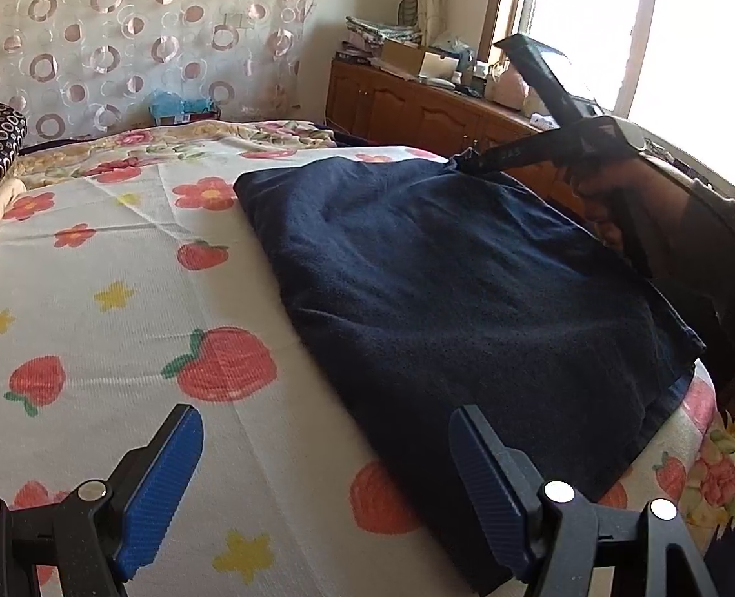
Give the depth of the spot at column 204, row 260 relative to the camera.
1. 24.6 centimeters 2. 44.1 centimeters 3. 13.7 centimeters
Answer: 1
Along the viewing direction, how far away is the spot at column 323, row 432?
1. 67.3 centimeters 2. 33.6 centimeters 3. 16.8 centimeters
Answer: 3
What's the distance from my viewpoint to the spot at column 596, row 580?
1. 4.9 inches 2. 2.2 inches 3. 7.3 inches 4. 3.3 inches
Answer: 1
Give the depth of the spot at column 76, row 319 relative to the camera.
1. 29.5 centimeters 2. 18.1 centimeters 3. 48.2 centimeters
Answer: 2
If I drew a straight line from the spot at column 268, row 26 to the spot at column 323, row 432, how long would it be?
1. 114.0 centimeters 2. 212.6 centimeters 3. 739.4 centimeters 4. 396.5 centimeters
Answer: 2
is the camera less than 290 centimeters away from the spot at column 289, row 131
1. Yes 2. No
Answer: 1
